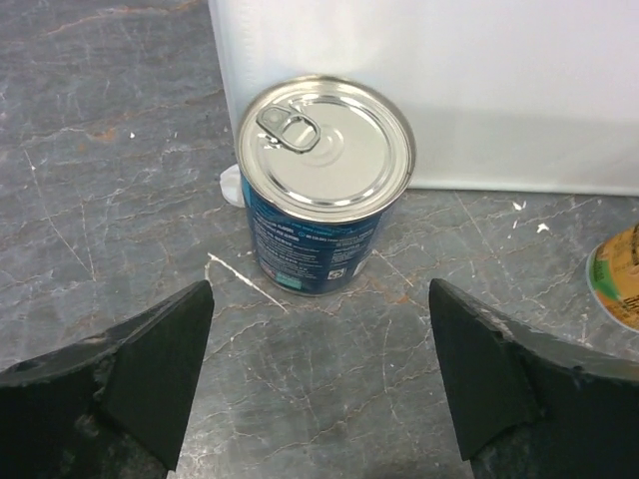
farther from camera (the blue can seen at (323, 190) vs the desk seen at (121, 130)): the desk
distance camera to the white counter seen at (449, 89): 20.9 cm
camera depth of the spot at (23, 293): 24.5 cm
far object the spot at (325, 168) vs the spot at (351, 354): the spot at (351, 354)
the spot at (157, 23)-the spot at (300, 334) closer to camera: the spot at (300, 334)
